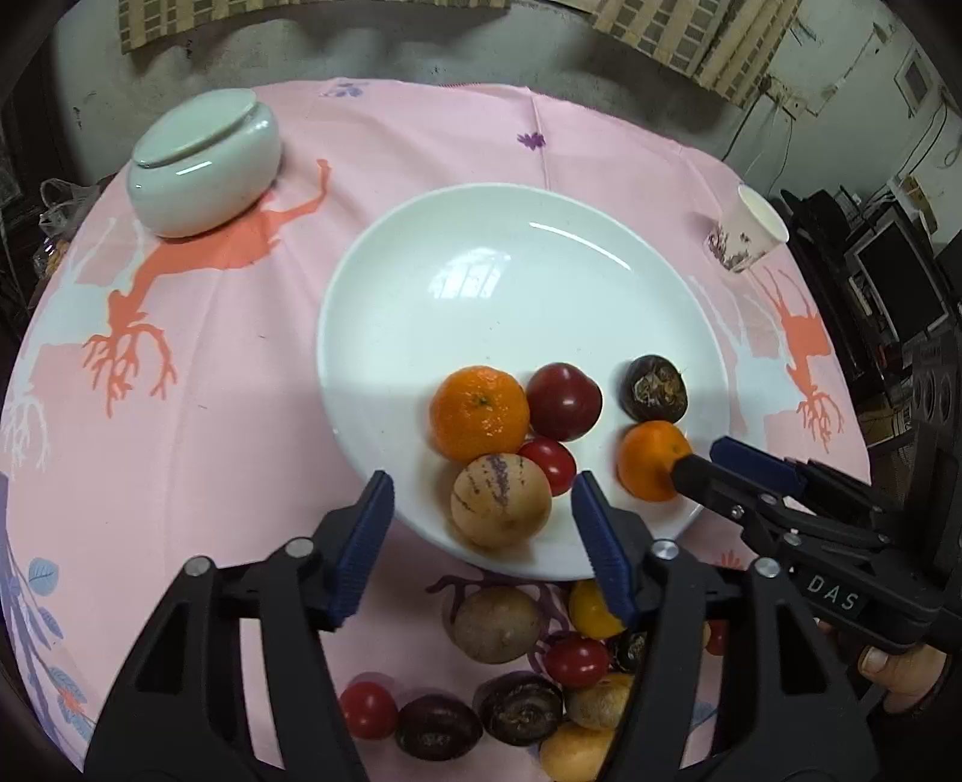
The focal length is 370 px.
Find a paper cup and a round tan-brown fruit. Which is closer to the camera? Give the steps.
Paper cup: at (750, 229), depth ~ 25.8 cm
Round tan-brown fruit: at (502, 492), depth ~ 13.7 cm
Compare the depths: 13.7 < 25.8
Closer: round tan-brown fruit
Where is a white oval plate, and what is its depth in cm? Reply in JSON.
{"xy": [512, 278], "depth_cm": 24.0}
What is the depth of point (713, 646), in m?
0.157
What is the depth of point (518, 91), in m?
0.362
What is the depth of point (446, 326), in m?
0.214
